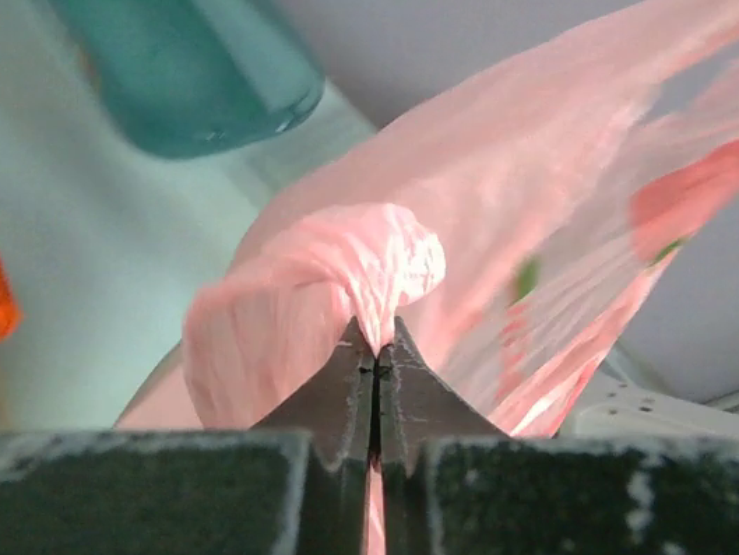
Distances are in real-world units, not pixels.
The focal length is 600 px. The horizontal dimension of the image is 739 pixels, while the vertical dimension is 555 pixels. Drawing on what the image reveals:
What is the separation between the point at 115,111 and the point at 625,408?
1.790 ft

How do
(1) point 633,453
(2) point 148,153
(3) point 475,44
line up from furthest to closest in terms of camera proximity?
(3) point 475,44 > (2) point 148,153 > (1) point 633,453

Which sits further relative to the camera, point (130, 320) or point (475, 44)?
point (475, 44)

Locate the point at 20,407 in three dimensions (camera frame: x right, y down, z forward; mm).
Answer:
(-273, 101, 478)

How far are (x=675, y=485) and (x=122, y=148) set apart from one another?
0.670m

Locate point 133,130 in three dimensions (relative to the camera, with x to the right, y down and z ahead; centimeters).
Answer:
(-23.4, -14.6, 59.6)

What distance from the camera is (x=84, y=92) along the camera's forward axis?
637 millimetres

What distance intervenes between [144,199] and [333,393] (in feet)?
1.875

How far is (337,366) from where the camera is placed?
0.359 ft

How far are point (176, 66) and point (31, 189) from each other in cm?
24.6

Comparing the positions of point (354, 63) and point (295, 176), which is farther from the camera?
point (354, 63)

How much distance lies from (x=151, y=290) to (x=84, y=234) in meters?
0.080

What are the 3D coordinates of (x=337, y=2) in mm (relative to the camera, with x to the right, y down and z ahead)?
(-45, -387, 830)

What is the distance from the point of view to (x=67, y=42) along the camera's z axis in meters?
0.585

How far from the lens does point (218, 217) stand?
2.116 ft

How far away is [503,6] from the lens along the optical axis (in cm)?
71.0

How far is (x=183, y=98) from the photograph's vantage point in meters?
0.698

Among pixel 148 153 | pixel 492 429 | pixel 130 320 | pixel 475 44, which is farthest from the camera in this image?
pixel 475 44

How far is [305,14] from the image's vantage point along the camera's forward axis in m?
0.871

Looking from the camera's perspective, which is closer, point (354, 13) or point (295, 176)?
point (295, 176)

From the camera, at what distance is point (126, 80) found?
26.39 inches

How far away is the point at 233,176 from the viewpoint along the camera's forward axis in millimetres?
680
